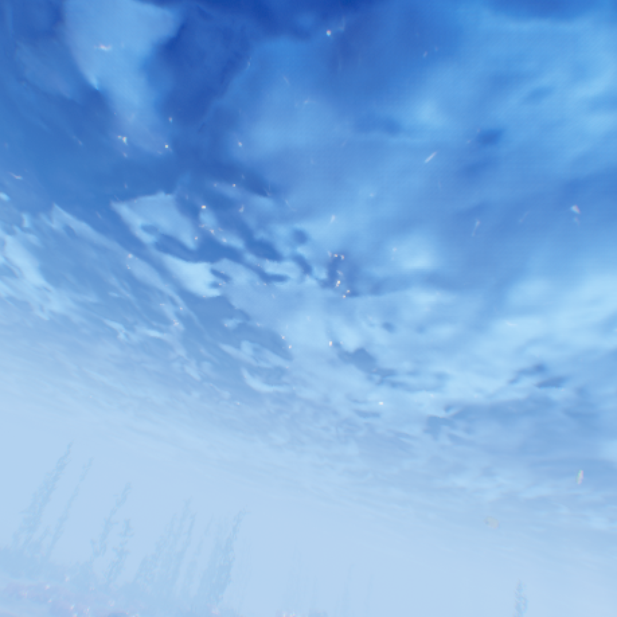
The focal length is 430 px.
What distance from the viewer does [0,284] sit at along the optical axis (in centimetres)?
1945

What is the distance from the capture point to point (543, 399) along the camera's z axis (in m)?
16.0

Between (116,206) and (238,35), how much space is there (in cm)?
687

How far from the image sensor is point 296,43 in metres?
6.98

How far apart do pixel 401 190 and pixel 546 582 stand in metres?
64.8

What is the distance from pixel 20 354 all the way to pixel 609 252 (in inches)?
1368

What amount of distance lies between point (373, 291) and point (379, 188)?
13.0ft

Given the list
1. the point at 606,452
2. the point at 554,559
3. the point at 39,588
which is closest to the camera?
the point at 606,452

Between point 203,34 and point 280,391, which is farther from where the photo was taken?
point 280,391

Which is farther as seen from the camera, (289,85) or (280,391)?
(280,391)

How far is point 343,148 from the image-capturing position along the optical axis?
861 centimetres

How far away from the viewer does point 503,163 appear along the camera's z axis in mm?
8192

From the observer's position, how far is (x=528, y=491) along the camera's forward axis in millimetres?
25919

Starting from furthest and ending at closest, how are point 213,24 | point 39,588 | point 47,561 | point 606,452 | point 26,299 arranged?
point 47,561 > point 39,588 > point 26,299 > point 606,452 > point 213,24

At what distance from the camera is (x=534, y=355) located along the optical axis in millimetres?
13643

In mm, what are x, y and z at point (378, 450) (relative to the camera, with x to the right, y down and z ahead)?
(4048, 8460, 26989)

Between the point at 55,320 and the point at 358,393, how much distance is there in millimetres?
16132

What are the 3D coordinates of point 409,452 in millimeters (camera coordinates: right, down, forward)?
(5543, 8020, 25538)

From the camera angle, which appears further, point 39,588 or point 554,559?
point 554,559

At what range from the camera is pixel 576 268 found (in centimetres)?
1013

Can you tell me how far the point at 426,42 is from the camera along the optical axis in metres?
6.61

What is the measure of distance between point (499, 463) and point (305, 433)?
1088 cm

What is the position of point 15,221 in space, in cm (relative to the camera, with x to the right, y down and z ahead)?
(-1035, -310, 1406)
